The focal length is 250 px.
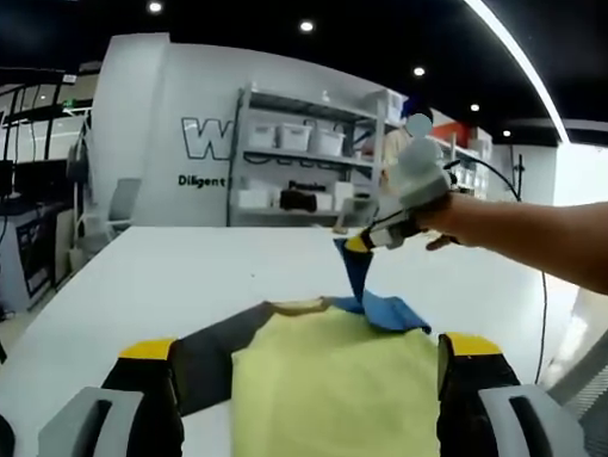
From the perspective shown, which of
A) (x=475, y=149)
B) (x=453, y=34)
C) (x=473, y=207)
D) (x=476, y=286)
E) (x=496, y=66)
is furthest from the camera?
(x=475, y=149)

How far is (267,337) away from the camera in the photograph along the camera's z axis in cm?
35.1

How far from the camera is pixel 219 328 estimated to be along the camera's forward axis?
1.201ft

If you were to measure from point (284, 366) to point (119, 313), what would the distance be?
12.13 inches

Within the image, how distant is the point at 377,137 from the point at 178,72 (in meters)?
2.38

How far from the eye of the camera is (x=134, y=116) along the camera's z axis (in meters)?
1.89

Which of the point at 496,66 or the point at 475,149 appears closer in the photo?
the point at 496,66

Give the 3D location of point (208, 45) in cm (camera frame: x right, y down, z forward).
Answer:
(-113.7, -210.4, 221.6)

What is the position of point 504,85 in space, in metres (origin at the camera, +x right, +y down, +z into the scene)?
(3.211, -2.309, 2.593)

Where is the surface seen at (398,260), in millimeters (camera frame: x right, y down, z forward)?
(332, 114, 840)

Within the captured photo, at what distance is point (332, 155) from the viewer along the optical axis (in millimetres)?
2467

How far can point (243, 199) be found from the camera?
2.19 metres

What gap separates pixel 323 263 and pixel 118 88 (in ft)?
8.62

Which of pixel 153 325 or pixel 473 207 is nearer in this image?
pixel 473 207

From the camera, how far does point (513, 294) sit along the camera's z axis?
529 millimetres

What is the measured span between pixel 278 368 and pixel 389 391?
0.15 metres

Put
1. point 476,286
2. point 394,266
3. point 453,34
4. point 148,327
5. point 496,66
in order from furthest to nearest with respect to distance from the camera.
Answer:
point 496,66, point 453,34, point 394,266, point 476,286, point 148,327

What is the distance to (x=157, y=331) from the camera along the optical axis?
1.082 feet

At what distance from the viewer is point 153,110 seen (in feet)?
6.77

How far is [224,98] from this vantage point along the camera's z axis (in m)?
2.46

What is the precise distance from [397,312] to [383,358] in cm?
14.0

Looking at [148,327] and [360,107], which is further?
[360,107]

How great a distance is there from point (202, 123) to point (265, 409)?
9.153 ft
